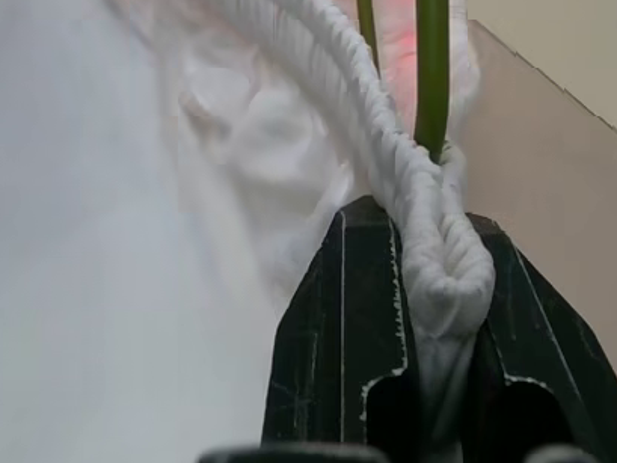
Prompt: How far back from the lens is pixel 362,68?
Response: Close to 85 millimeters.

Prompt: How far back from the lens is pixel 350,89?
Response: Close to 87 millimeters.

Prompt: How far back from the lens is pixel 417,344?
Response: Close to 65 millimeters.

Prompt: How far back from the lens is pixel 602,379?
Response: Close to 59 millimeters.

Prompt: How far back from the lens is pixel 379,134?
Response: Close to 80 millimeters.

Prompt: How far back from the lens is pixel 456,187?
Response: Close to 75 millimeters.

